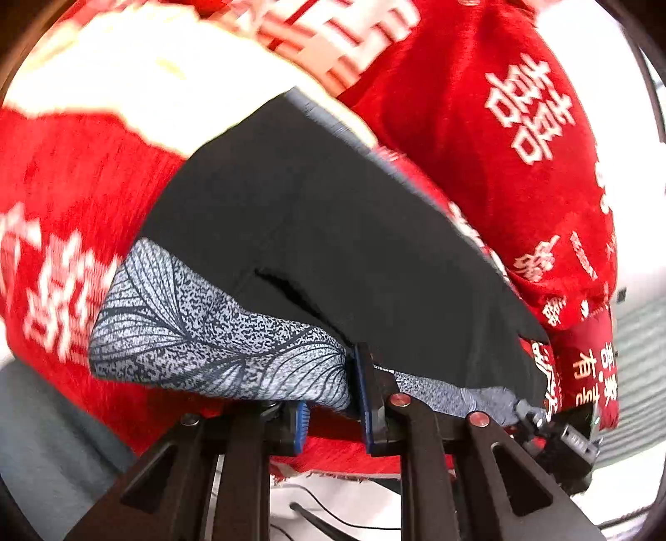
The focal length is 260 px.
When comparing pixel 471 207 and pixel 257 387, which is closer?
pixel 257 387

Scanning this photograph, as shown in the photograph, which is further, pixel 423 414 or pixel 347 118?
pixel 347 118

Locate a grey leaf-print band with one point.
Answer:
(200,333)

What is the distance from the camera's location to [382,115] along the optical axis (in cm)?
41.6

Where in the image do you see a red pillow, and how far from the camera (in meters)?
[520, 145], 0.403 meters

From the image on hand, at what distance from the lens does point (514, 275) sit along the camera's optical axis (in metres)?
0.653

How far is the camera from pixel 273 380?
0.077 m

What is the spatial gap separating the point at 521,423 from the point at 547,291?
2.371 ft

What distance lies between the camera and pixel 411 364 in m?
0.170

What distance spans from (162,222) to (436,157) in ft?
1.703

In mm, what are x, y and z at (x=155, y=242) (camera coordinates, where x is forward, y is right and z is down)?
(89, -76, -18)

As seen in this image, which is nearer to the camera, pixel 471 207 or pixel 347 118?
pixel 347 118

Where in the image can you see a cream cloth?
(158, 79)

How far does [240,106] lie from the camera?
194 mm

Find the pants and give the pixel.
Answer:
(333, 232)

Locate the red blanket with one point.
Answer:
(75, 199)

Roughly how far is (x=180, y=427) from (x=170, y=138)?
0.187 metres

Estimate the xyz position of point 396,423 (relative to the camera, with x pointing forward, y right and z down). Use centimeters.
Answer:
(6.8, 1.9, 4.2)

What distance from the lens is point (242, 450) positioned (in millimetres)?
51

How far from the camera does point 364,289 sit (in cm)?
16.1

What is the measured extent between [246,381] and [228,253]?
0.205ft

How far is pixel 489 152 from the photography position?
1.385 feet
